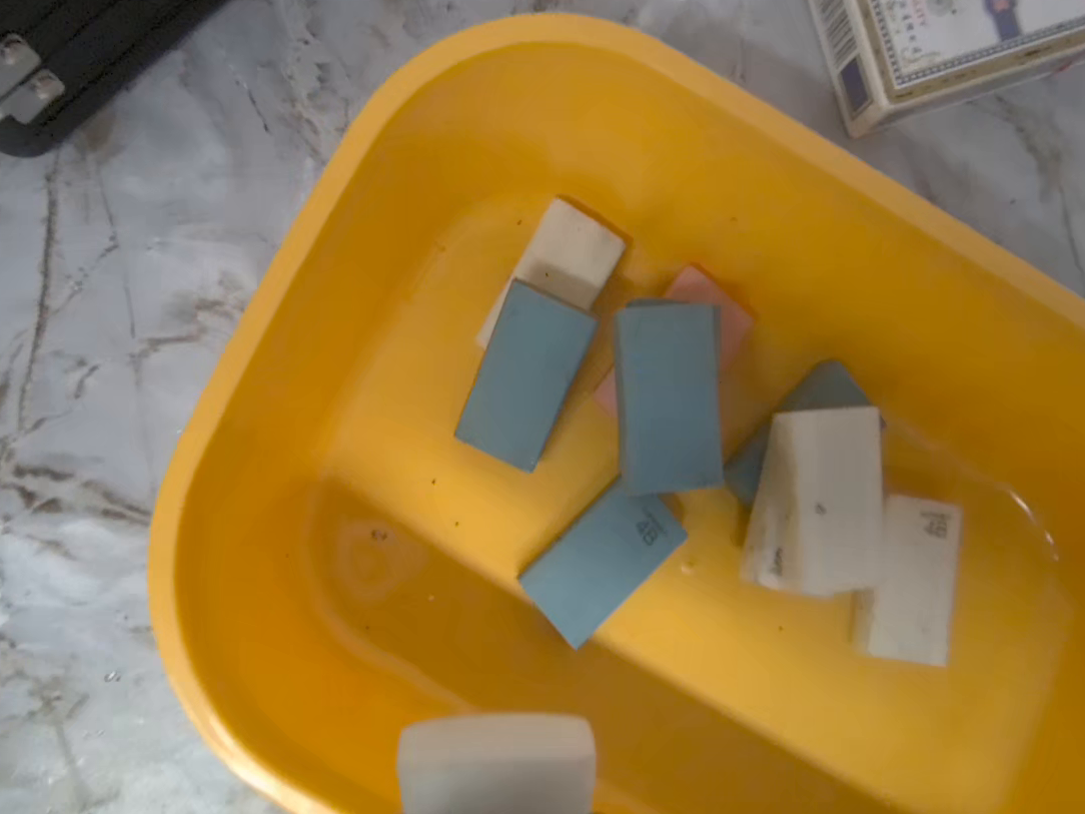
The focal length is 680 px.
Which way across the photo must the white eraser at x=904, y=613 be dragged so that it reaches the blue eraser at x=544, y=333? Answer right or left. Answer: Left
Is the blue eraser at x=544, y=333 less wide than 5 cm? Answer: Yes
To bring the blue eraser at x=544, y=333 over to the white eraser at x=904, y=613, does the robot need to move it down or up in the image? Answer: Down
